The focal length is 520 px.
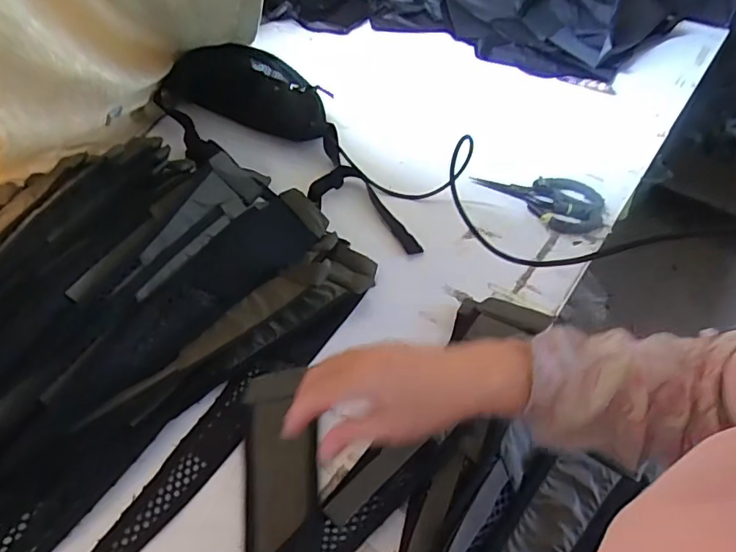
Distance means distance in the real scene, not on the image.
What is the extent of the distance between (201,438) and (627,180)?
68.0 centimetres

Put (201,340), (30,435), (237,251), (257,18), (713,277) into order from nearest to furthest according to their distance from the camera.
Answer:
(30,435) < (201,340) < (237,251) < (257,18) < (713,277)

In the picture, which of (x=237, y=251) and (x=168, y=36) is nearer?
(x=237, y=251)

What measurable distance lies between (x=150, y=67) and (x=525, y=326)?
624 mm

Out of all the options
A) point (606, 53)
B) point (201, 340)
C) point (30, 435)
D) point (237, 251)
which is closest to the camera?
point (30, 435)

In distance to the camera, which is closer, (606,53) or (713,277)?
(606,53)

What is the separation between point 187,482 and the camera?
469mm

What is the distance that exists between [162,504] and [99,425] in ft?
0.303

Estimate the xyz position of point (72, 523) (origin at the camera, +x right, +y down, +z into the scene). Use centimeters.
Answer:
(-24.8, 20.8, 44.0)

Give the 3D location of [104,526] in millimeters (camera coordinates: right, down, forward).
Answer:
(-222, 210, 441)

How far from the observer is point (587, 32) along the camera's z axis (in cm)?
102.8

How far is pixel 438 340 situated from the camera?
59.8 cm

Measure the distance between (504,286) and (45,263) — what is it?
505mm

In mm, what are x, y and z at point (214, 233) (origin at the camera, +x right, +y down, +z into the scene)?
(-174, -48, 597)

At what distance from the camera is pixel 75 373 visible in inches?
19.11

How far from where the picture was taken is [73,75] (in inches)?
22.85

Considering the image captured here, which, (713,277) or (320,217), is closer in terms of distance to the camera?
(320,217)

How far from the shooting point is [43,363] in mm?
478

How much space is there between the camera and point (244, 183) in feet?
2.106

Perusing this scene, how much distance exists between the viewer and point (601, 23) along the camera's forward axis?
3.352 ft

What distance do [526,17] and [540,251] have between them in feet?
2.211

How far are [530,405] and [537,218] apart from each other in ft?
1.333

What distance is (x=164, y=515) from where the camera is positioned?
1.481ft
